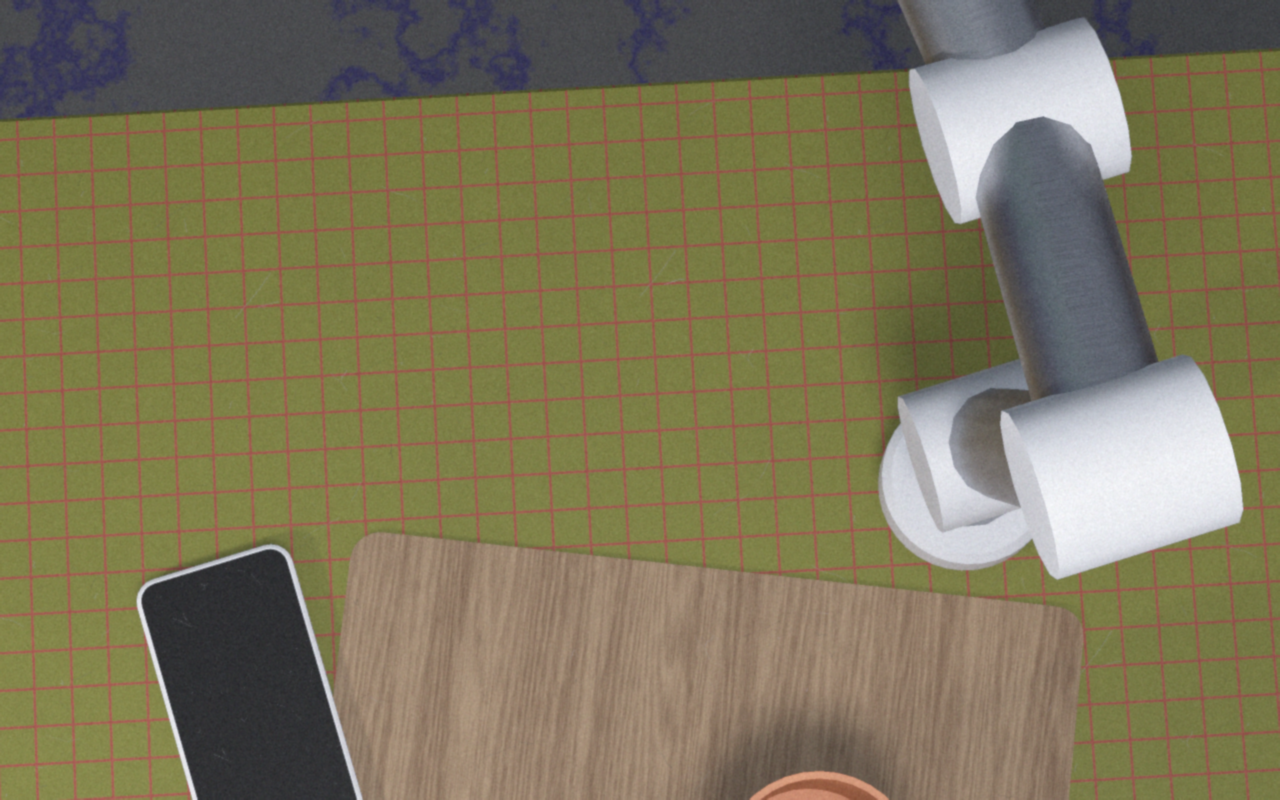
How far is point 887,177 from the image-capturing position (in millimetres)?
1659

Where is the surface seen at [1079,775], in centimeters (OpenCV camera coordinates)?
(20.1, 17.1, 161.6)

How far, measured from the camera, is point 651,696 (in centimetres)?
162.0

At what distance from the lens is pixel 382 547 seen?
1.631 metres

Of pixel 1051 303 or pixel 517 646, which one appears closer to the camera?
pixel 1051 303

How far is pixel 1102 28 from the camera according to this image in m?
2.403

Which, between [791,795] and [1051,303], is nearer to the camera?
[1051,303]

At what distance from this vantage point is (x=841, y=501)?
1.636m

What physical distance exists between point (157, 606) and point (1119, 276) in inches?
22.12

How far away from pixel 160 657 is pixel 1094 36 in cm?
56.4

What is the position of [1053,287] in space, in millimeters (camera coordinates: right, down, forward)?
(144, -39, 1231)

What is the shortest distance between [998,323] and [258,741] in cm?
39.2

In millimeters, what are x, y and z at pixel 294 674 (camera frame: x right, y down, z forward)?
(-157, 125, 1614)

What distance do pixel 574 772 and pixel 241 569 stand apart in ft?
0.585

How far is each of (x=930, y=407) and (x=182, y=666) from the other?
378 millimetres

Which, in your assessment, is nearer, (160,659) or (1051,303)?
(1051,303)

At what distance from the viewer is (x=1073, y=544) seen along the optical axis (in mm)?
1184

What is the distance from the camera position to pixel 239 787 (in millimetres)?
1606

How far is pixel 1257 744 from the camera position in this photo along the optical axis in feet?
5.310

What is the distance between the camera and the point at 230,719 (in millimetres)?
1611

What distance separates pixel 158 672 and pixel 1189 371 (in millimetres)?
600
